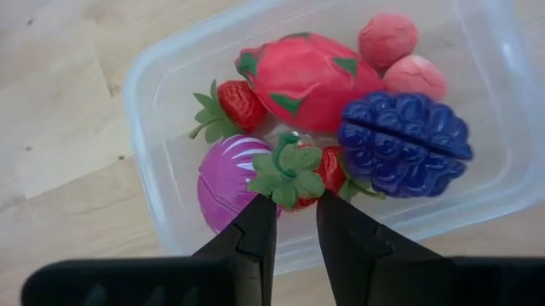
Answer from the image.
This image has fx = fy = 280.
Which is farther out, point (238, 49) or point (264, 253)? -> point (238, 49)
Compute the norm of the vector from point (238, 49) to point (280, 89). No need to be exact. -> 3 inches
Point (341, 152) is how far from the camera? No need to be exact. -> 5 inches
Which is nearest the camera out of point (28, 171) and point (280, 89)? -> point (280, 89)
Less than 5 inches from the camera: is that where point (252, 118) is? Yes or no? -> no
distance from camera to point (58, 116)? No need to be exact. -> 8 inches
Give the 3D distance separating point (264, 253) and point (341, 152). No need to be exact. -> 3 inches
